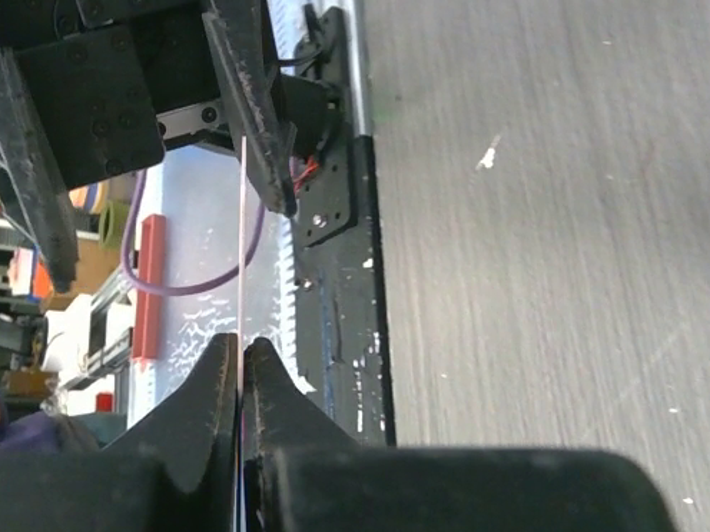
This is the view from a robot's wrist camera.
* **range delta pixel (173, 127) minus pixel (199, 369):** 107 mm
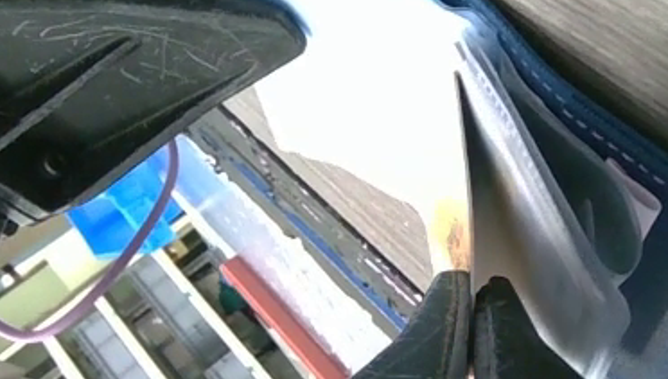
* **range delta pixel (318, 354) minus pixel (241, 96):** 459 mm
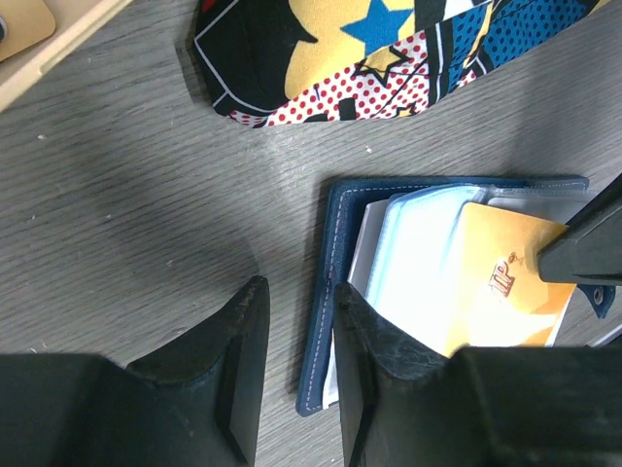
* **range delta pixel (599, 163) minus pixel (620, 207):** 72 mm
